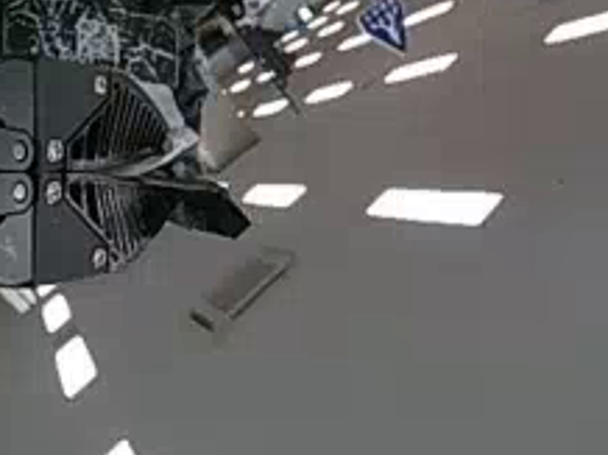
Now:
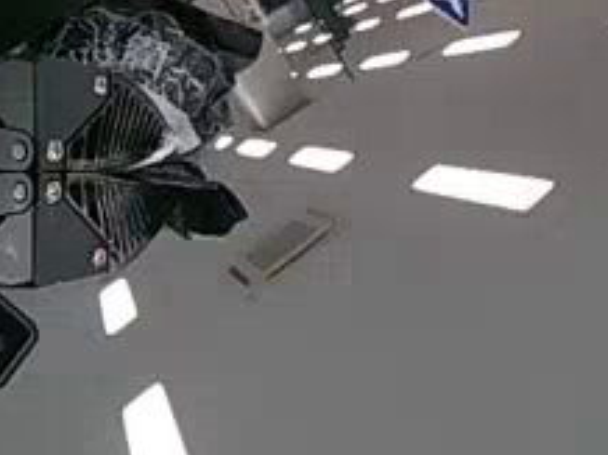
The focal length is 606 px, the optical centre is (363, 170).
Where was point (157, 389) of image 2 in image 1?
[124, 446]
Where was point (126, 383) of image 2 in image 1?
[92, 445]
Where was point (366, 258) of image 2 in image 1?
[327, 288]
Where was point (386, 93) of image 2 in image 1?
[333, 125]
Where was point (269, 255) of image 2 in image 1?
[230, 296]
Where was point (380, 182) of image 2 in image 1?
[335, 212]
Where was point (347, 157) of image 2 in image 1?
[299, 191]
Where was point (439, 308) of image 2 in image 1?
[403, 329]
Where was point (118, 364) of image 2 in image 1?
[81, 426]
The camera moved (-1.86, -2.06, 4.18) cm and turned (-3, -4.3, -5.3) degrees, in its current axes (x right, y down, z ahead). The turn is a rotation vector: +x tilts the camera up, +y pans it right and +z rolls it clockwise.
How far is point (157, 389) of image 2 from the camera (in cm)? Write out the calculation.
Match in image 1: (124, 446)
Lens distortion: small
Without the rotation = (124, 446) rotated by (3, 4.3, 5.3) degrees = (158, 382)
Disparity in y = 382 - 389 = -7 px, too small to triangulate
Depth by eye ~ 356.1 cm
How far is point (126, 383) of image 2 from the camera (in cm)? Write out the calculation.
Match in image 1: (92, 445)
Lens distortion: small
Without the rotation = (92, 445) rotated by (3, 4.3, 5.3) degrees = (128, 377)
Disparity in y = 377 - 383 = -6 px, too small to triangulate
Depth by eye ~ 379.5 cm
